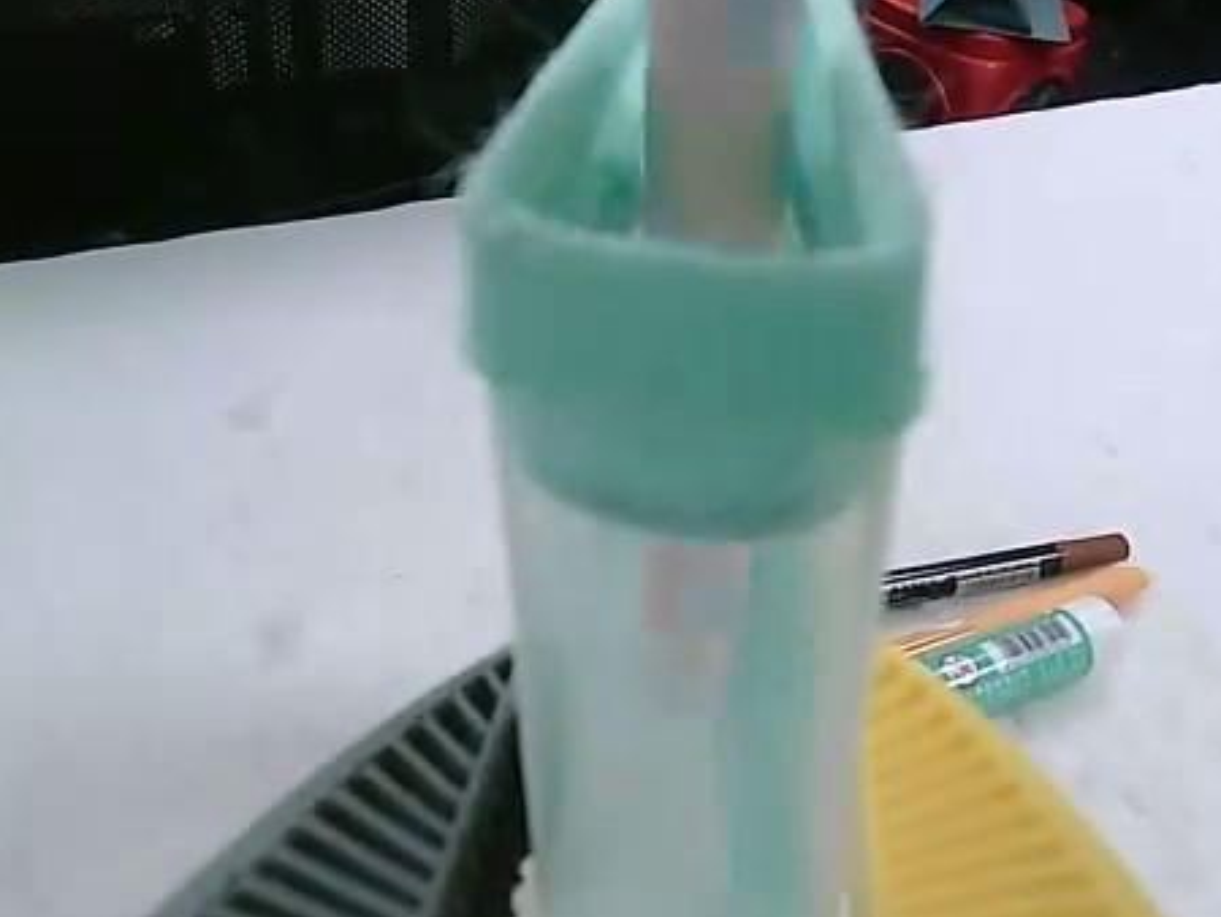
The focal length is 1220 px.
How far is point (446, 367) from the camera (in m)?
0.412
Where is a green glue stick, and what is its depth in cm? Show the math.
Location: (1016, 666)
Opposite edges: (1013, 624), (1039, 698)
Size in pixels = √((1039 - 1013)² + (698 - 624)²) = 78 px
Real size ≈ 1.9 cm
Distance = focal length × real size / size in pixels = 1220 × 1.9 / 78 = 29.7 cm
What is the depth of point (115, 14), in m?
0.563
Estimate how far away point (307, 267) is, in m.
0.457
